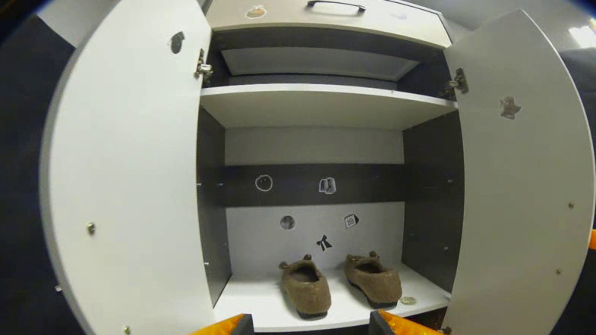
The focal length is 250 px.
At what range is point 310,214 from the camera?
61.5 cm

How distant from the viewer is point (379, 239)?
0.626 meters

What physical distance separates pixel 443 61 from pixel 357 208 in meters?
0.488

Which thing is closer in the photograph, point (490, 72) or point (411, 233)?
point (490, 72)

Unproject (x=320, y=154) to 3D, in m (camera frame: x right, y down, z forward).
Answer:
(0.057, -0.038, 0.636)

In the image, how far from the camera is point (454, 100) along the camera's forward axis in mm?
408

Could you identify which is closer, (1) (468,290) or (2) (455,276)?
(1) (468,290)

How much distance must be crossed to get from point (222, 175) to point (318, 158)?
9.87 inches

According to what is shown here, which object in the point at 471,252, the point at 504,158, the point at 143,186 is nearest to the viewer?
the point at 143,186

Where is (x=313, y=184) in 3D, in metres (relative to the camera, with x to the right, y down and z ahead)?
(0.039, 0.050, 0.625)

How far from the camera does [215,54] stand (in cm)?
45.5

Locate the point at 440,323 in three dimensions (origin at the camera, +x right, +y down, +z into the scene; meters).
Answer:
(0.300, 0.357, 0.338)

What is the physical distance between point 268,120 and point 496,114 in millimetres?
480

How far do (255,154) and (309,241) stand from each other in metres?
0.294

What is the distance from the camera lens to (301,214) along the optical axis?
2.011 feet

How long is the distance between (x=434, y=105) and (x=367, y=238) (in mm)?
430

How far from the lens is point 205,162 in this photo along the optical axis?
45.3cm

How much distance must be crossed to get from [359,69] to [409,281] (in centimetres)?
63.9

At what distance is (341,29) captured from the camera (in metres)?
0.425

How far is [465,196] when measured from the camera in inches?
14.36

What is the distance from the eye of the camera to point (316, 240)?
60.9 centimetres

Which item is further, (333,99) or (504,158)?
(333,99)

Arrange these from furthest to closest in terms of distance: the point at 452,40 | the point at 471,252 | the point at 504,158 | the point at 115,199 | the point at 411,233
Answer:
the point at 411,233, the point at 452,40, the point at 471,252, the point at 504,158, the point at 115,199
